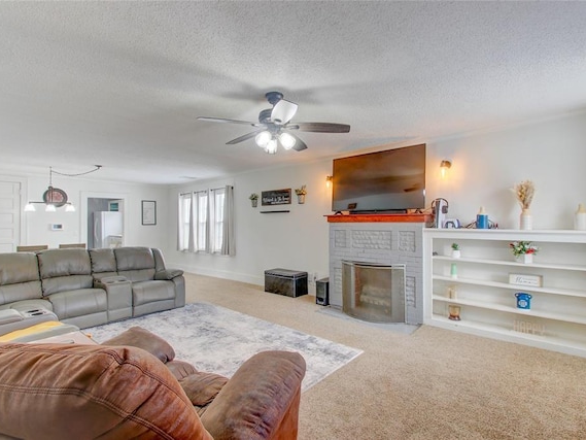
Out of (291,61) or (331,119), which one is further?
(331,119)

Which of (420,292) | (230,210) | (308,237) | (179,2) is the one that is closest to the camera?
(179,2)

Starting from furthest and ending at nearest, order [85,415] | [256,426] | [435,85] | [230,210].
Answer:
[230,210], [435,85], [256,426], [85,415]

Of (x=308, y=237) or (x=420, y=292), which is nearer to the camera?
(x=420, y=292)

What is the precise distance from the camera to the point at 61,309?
3584 mm

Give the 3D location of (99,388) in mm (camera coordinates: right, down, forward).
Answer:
(-371, 325, 597)

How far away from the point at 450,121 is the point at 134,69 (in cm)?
306

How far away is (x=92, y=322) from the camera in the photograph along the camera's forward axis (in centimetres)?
380

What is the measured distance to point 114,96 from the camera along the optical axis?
271cm

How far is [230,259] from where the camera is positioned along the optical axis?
23.1 feet

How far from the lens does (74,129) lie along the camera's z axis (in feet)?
12.0

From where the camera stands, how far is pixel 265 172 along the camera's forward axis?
624cm

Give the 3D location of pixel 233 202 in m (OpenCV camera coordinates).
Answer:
(-1.34, -0.40, 6.93)

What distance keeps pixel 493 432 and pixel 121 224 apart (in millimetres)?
9042

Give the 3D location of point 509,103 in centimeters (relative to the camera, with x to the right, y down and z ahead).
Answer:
(203, -109, 282)

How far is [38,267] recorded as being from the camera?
3.90m

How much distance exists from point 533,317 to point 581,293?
1.83 feet

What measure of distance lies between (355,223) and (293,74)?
8.41 feet

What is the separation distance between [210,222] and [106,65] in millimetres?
5348

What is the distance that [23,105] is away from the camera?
2.91 m

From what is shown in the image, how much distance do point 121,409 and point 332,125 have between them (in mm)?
2393

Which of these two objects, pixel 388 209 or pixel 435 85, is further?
pixel 388 209

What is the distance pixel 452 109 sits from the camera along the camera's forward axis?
9.78 ft
